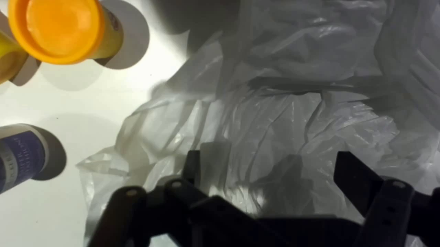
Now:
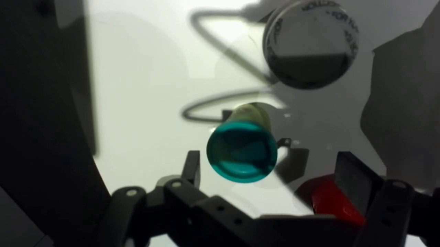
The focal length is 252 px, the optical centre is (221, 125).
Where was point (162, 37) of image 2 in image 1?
out of view
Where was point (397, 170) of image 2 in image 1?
out of view
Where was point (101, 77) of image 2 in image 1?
out of view
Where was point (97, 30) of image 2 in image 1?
out of view
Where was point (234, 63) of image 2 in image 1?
out of view
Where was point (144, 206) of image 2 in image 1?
on the gripper
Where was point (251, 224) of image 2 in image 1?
on the gripper
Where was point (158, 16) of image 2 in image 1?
out of view
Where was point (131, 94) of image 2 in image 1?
out of view
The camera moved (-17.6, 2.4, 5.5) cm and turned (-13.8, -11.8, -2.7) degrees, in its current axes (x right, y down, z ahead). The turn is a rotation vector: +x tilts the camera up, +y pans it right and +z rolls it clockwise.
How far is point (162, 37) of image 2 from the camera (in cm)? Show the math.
In image 1: out of view, so can't triangulate
Depth ~ 21.3 cm
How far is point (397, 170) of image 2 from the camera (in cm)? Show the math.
In image 1: out of view, so can't triangulate
Depth ~ 22.2 cm
